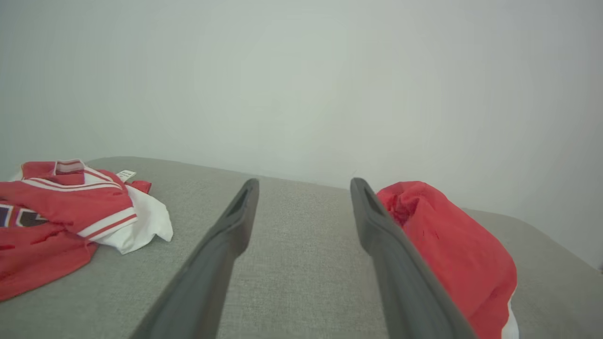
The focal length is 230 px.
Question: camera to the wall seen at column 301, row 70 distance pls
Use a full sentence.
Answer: The distance between the lens and the wall seen at column 301, row 70 is 0.573 meters.

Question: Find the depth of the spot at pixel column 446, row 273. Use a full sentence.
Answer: Seen from the camera, the spot at pixel column 446, row 273 lies at a depth of 0.234 meters.

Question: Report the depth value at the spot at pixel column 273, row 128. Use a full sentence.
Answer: The camera depth at the spot at pixel column 273, row 128 is 0.626 meters.

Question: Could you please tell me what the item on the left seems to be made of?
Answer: It seems to be made of fabric.

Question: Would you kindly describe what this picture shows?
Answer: Two dark gripper fingers reach over a grey surface with a crumpled red and white cloth item on each side, in front of a plain pale wall.

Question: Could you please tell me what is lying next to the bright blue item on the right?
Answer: The item on the right is actually red, with a bit of white at its edge, not blue.

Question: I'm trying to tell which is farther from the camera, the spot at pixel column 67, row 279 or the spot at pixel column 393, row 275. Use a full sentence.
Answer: Looking at the spot at pixel column 67, row 279 and the spot at pixel column 393, row 275, the one further back is the spot at pixel column 67, row 279.

